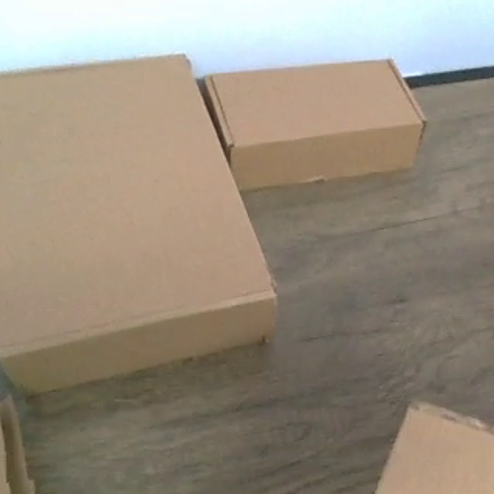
Does a 300mm opening suffice to grasp the box at (313, 123) across its width? (Y/N)
Y
For the cardboard at (127, 265) and the box at (313, 123), whose distance to the camera is larger?
the box
